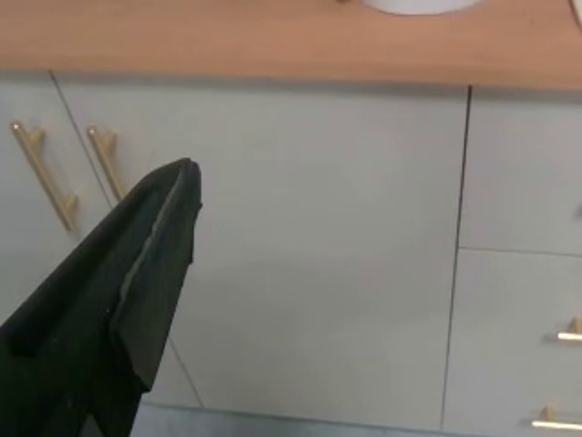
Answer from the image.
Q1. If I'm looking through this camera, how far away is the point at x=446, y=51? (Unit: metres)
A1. 0.505 m

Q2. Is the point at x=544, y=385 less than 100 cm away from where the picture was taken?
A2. Yep

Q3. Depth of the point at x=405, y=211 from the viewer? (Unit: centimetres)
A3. 63.2 cm

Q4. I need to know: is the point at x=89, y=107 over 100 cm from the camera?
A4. Nope

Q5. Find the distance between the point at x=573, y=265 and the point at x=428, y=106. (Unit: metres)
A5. 0.275 m

